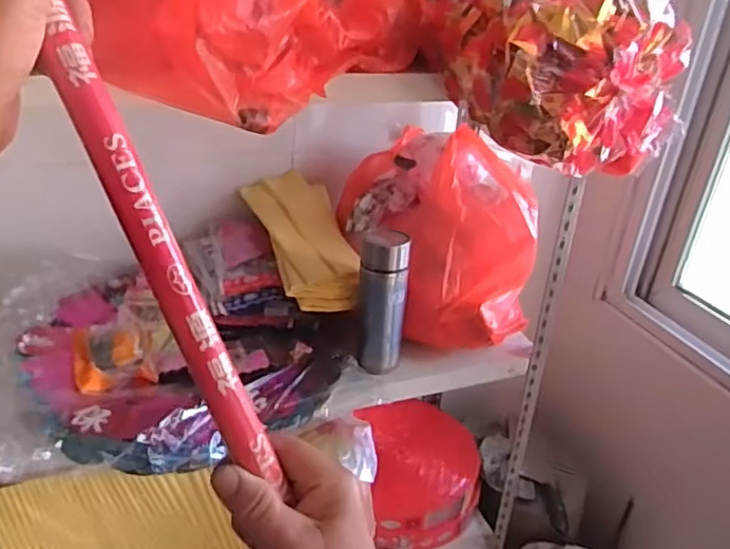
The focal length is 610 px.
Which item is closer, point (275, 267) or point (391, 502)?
point (275, 267)

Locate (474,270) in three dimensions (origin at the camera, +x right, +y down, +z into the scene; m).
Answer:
(0.161, -0.005, 0.904)

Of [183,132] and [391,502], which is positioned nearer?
[183,132]

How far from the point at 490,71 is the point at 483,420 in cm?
91.8

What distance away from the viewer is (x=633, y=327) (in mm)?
1244

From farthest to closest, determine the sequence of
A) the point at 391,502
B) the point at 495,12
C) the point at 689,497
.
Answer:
1. the point at 689,497
2. the point at 391,502
3. the point at 495,12

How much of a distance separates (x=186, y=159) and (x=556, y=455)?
0.938m

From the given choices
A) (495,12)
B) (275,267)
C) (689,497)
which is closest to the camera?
(495,12)

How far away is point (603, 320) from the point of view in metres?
1.315

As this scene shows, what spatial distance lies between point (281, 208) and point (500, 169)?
34.0 centimetres

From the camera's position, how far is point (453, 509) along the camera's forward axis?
1.123 m

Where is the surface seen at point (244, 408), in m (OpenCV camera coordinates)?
(-0.066, 0.073, 0.335)

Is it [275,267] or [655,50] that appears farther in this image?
[275,267]

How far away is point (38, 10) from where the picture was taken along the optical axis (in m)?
0.283

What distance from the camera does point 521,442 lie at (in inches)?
39.45

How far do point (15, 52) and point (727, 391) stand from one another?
1.168 metres

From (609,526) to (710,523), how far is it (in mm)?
197

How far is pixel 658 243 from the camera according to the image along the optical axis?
1233 mm

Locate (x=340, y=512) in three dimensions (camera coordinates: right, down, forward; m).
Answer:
(-0.013, 0.128, 0.330)

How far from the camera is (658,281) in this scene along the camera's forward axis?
4.105ft

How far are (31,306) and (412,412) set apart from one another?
0.750 m

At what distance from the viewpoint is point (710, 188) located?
117.2 centimetres

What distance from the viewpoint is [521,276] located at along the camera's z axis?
925 mm
